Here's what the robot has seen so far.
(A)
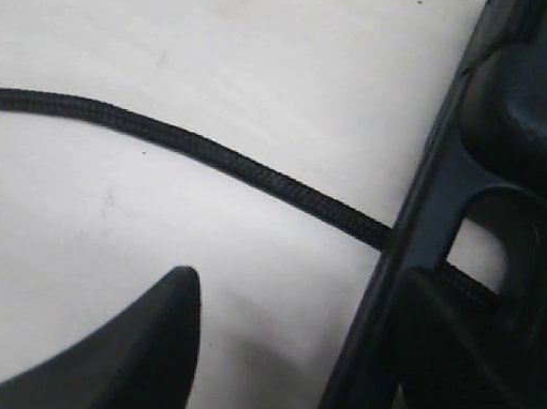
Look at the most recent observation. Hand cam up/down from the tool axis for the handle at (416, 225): up
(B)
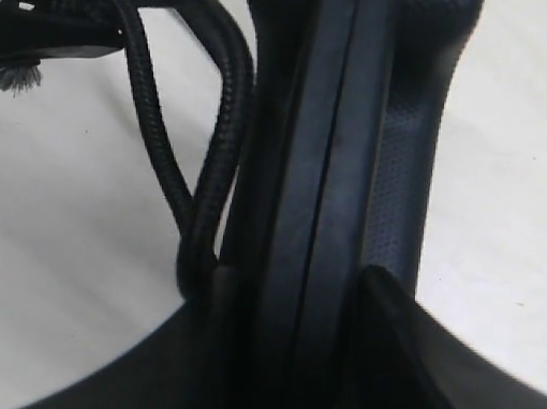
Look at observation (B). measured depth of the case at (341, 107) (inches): 4
